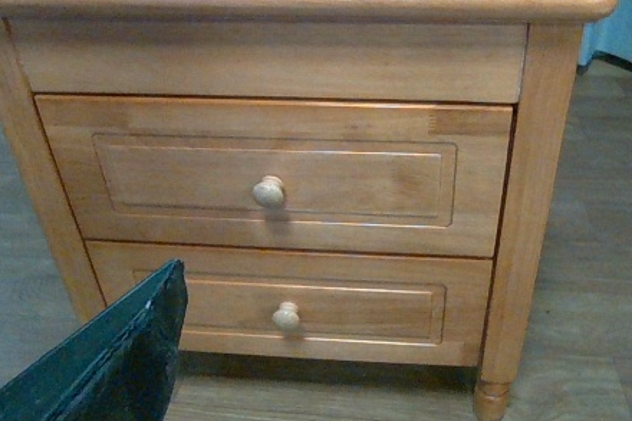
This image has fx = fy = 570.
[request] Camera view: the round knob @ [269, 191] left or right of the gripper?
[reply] Measured against the claw, the round knob @ [269, 191] lies left.
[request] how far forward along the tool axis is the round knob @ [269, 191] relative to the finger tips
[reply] The forward offset of the round knob @ [269, 191] from the gripper's fingertips along the gripper's axis is 29.5 cm.
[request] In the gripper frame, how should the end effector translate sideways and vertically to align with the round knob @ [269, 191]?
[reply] In the gripper's own frame, pointing the fingers straight at the round knob @ [269, 191] calls for a shift of 8.3 cm left and 18.6 cm down.
